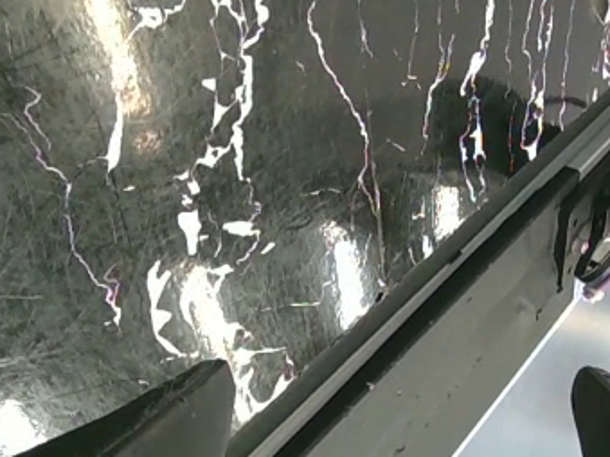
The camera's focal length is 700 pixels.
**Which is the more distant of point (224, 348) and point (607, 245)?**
point (607, 245)

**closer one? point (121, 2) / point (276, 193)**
point (121, 2)

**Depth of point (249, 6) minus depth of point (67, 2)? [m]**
0.038 metres

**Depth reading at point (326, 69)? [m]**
0.239 metres

